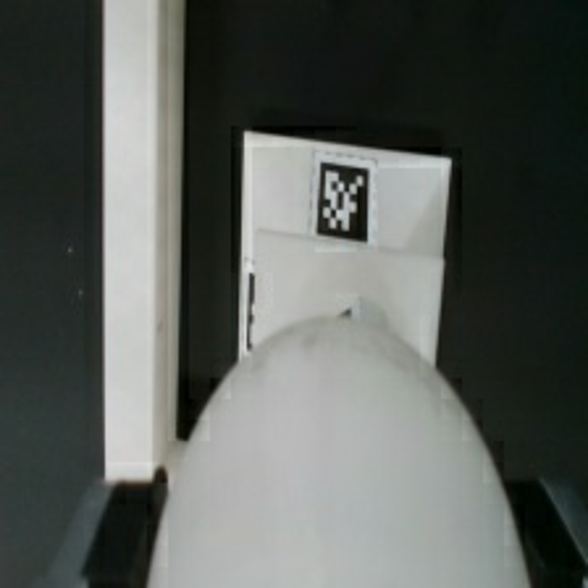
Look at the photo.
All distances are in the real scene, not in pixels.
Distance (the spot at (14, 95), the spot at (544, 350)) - 250 mm
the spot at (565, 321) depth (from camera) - 186 mm
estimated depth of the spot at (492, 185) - 181 mm
